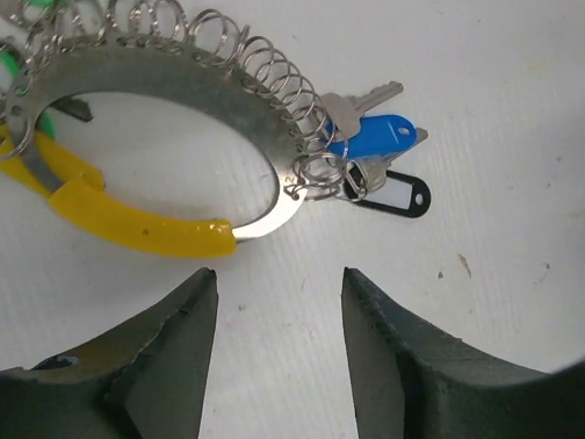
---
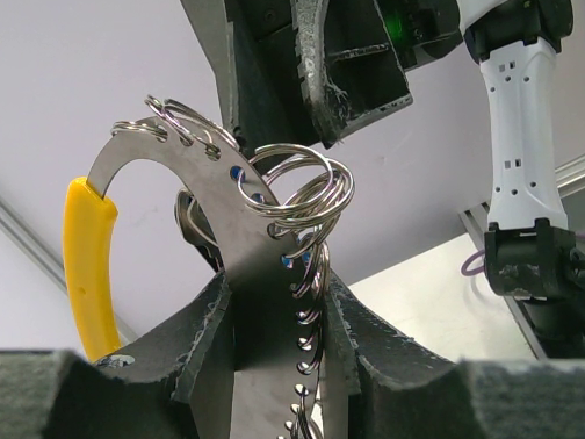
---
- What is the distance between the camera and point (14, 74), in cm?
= 70.1
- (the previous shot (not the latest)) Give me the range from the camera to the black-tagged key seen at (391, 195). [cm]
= 23.8
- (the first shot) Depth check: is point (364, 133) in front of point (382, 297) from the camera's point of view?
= No.
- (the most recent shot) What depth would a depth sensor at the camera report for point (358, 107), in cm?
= 17.4
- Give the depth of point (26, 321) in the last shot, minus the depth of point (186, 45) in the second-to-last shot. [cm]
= 59.4
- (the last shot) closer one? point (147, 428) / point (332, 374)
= point (147, 428)
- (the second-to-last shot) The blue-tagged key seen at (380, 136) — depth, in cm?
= 22.7
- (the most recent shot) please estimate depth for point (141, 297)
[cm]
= 92.1
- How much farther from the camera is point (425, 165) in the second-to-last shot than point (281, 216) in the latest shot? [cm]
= 13.5
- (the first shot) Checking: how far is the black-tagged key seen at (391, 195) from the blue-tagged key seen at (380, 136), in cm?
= 3.2
